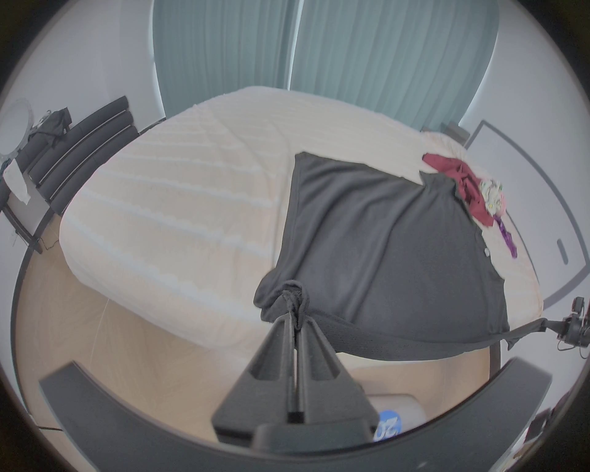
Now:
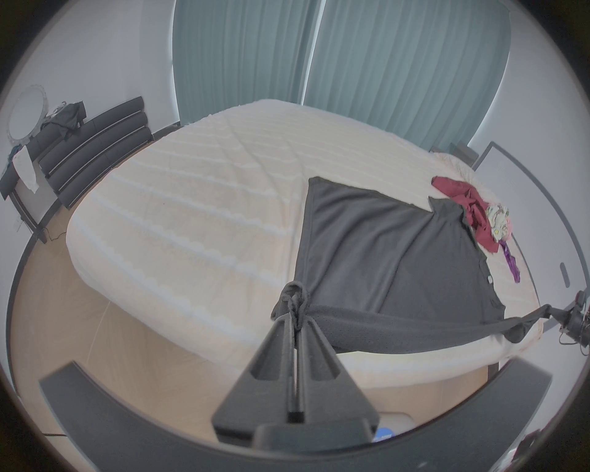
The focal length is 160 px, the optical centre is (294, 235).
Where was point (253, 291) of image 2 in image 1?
[239, 262]
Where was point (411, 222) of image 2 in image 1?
[402, 194]
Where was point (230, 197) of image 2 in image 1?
[215, 176]
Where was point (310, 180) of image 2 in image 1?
[296, 155]
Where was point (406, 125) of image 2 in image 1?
[395, 107]
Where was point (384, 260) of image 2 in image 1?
[375, 228]
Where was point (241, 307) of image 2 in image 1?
[228, 279]
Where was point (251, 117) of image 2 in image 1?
[236, 104]
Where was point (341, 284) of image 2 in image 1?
[331, 251]
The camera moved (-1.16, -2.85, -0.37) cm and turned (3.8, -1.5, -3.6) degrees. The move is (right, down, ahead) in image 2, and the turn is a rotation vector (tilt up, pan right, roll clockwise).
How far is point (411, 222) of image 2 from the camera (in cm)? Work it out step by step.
In image 1: (402, 194)
Lens distortion: too large to triangulate
Depth ≈ 31.8 cm
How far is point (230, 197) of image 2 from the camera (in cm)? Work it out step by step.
In image 1: (215, 176)
Lens distortion: too large to triangulate
Depth ≈ 27.9 cm
